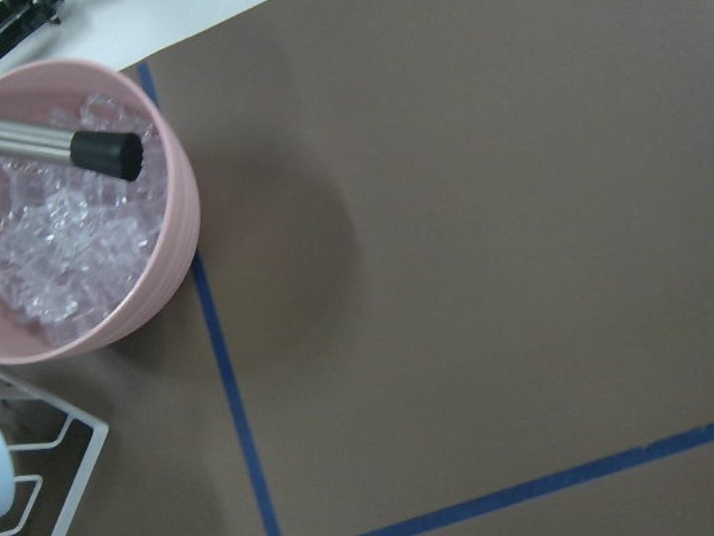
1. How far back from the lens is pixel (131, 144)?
Looks like 389 millimeters.
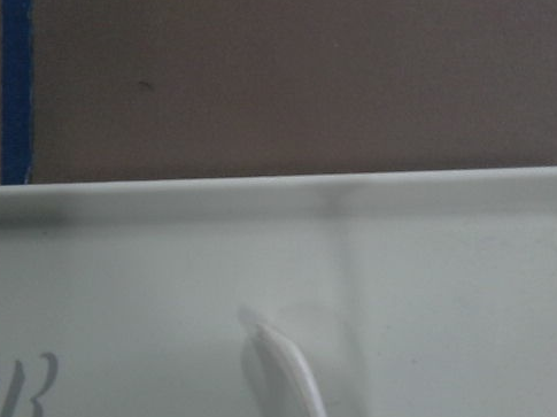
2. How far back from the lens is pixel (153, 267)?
Looks like 163 millimeters.
